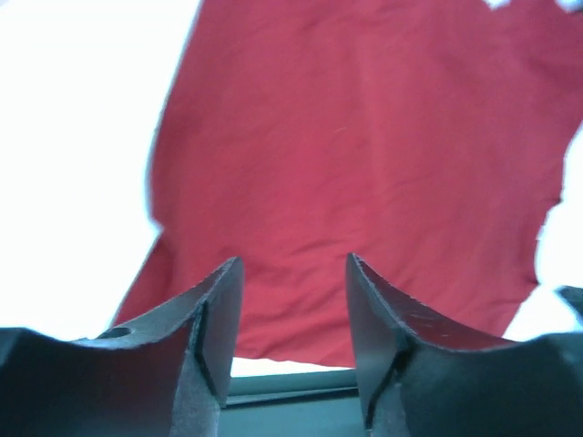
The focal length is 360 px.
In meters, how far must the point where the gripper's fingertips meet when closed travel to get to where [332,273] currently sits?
0.247

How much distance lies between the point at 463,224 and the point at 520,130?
0.166m

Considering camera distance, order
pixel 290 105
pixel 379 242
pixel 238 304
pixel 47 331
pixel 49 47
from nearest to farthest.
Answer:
pixel 238 304, pixel 49 47, pixel 47 331, pixel 290 105, pixel 379 242

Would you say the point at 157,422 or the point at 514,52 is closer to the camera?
the point at 157,422

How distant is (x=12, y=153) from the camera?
9.61 inches

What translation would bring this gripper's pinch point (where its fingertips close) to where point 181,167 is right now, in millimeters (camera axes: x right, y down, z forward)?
(-94, -63, 149)

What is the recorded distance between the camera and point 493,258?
523mm

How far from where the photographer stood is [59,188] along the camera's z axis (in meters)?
0.260

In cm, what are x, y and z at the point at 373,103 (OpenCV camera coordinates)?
(8.1, -12.4, 37.7)

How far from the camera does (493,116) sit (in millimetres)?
471

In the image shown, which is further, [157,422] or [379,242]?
[379,242]

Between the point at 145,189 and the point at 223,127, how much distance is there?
8.4 centimetres

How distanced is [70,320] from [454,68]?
0.472m

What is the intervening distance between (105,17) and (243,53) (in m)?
0.106

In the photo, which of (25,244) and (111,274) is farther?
(111,274)

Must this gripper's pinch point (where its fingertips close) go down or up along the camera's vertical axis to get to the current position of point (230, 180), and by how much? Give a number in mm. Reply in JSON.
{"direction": "up", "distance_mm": 54}

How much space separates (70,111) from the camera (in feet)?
0.838

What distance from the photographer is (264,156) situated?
33.1 cm

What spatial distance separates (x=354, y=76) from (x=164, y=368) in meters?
0.353

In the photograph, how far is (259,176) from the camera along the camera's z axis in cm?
33.2

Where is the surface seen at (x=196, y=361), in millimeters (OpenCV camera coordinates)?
(-24, 34, 85)

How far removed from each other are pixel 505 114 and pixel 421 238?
0.214 metres

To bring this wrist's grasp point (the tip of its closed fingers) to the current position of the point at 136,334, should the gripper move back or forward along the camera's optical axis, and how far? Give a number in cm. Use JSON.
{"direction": "back", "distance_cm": 7.7}

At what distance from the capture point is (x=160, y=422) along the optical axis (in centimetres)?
6.9

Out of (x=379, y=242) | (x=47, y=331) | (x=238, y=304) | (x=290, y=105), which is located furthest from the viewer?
(x=379, y=242)

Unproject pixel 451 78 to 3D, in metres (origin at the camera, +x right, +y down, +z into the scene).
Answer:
(0.185, -0.169, 0.424)

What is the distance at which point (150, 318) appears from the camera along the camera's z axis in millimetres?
85
